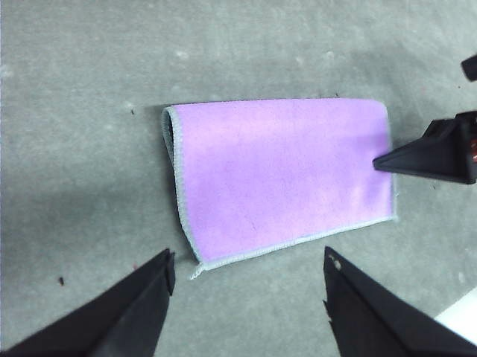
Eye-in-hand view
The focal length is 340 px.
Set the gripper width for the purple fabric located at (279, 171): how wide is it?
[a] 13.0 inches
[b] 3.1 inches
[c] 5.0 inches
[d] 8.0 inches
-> [c] 5.0 inches
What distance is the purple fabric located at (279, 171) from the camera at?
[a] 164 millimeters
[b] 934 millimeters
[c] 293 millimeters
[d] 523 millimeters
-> [c] 293 millimeters
